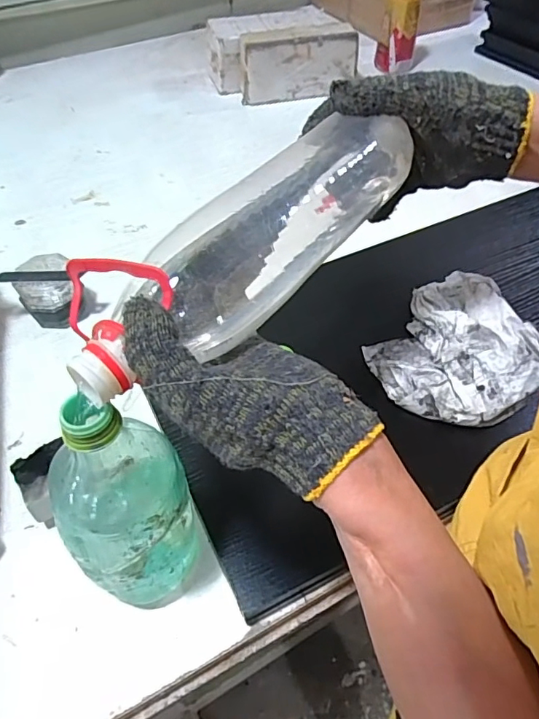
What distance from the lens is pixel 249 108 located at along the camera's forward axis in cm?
91.1

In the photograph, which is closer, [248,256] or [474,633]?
[474,633]

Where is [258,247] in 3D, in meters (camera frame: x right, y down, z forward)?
(-0.007, -0.076, 0.339)

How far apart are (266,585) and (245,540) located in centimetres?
3.8

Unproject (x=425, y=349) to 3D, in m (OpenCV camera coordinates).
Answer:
(0.159, -0.010, 0.517)

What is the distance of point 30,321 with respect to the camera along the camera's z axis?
58.1 centimetres

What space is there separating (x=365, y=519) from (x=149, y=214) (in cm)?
60.5

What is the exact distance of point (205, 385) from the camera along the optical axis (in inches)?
8.78

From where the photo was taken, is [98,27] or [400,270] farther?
[98,27]

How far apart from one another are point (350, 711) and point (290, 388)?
1139 mm

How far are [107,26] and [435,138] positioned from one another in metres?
1.026

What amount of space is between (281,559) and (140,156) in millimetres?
683

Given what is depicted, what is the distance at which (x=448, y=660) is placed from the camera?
0.204 meters

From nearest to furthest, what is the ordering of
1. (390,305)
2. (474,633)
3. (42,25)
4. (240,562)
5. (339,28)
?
(474,633) → (240,562) → (390,305) → (339,28) → (42,25)

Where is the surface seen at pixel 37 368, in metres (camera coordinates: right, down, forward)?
(-0.254, 0.010, 0.542)

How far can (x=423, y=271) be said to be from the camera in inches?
23.87

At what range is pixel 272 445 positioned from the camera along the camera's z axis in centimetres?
22.7

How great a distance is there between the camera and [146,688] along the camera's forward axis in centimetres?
35.5

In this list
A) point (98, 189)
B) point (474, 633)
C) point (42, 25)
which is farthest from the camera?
point (42, 25)

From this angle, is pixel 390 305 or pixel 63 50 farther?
pixel 63 50

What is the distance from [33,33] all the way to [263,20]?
0.497 m

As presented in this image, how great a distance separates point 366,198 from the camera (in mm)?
368

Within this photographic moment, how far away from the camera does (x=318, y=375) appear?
0.832 feet
